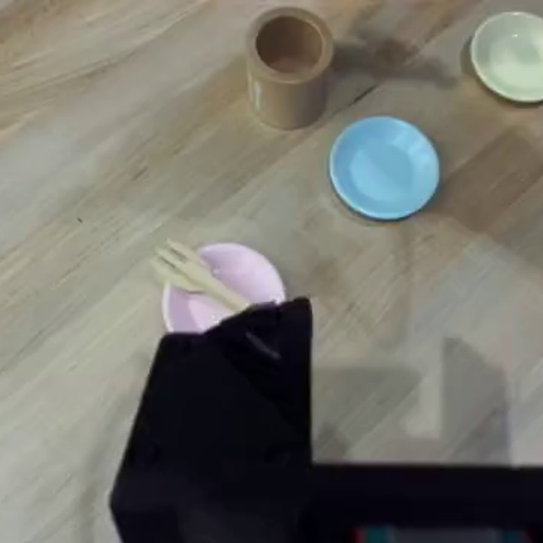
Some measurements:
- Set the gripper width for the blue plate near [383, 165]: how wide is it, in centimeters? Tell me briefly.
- The blue plate near [383, 165] is approximately 7.7 centimeters in width.
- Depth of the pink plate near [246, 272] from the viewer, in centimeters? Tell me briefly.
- The camera sees the pink plate near [246, 272] at a depth of 36.8 centimeters.
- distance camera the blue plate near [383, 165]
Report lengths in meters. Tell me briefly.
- The estimated depth of the blue plate near [383, 165] from the camera is 0.400 meters.
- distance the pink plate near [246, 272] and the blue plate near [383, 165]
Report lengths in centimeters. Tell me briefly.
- Going straight from the pink plate near [246, 272] to the blue plate near [383, 165] covers 12.8 centimeters.
